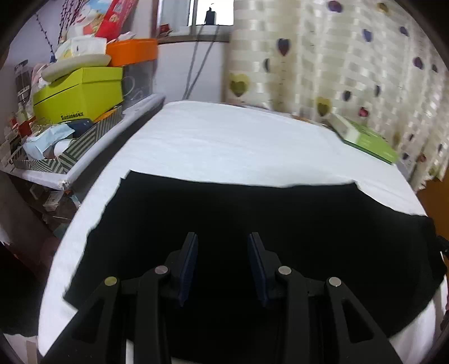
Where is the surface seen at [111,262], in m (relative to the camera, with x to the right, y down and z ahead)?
(-0.095, 0.061, 0.119)

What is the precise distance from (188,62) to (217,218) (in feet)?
1.816

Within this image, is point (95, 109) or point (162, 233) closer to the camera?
point (162, 233)

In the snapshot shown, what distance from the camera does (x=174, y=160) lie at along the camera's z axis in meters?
0.228

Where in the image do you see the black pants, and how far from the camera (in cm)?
(252,223), 16.1 cm

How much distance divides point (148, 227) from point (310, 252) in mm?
155

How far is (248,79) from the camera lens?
0.386 metres

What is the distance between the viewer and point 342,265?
13.1cm

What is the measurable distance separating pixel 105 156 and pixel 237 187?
0.307 metres

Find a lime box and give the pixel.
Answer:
(78, 95)

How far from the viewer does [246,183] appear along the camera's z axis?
21.0 cm

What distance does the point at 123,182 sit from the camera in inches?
7.09

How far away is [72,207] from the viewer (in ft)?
1.304

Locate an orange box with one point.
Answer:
(131, 51)

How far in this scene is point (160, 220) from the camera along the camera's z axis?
0.507 ft

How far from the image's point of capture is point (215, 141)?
270 mm

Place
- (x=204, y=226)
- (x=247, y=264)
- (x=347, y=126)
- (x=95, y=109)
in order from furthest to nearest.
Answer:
1. (x=347, y=126)
2. (x=95, y=109)
3. (x=204, y=226)
4. (x=247, y=264)

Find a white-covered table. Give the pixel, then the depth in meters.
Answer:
(224,145), 0.264 meters

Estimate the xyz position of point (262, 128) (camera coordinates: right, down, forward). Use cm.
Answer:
(8.4, -13.2, 33.0)

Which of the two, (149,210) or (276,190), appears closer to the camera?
(149,210)

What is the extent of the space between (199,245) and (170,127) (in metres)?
0.239
